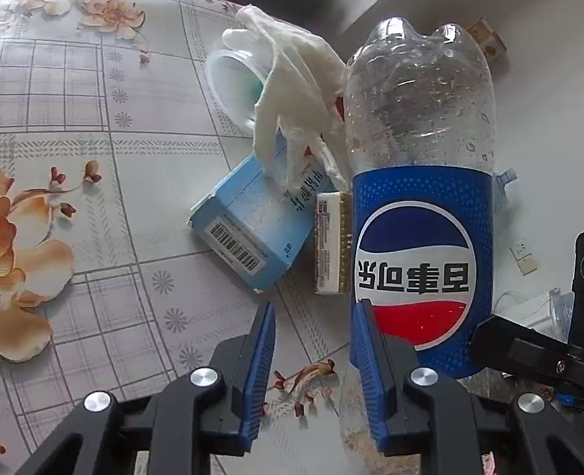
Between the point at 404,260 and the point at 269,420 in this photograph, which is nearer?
the point at 404,260

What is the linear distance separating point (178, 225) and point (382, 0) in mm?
1346

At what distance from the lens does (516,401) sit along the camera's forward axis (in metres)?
0.063

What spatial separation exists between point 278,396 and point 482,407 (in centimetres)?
17.0

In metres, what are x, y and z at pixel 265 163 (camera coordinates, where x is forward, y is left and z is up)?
(0.248, 0.019, 0.052)

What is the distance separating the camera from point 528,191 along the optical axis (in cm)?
144.3

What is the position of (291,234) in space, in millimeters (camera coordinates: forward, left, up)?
(248, 0, 2)

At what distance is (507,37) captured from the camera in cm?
129.9

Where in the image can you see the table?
[26, 134]

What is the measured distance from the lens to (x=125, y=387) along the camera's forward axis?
0.534 feet

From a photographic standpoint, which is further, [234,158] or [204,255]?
[234,158]

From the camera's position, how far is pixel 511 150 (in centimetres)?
145.1

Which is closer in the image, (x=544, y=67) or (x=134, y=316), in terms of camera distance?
(x=134, y=316)

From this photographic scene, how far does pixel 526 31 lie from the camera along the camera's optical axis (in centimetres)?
122.5

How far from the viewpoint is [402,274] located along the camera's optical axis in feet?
0.386

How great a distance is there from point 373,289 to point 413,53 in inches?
3.58

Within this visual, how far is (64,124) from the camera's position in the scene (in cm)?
20.0

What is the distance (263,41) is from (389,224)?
0.193m
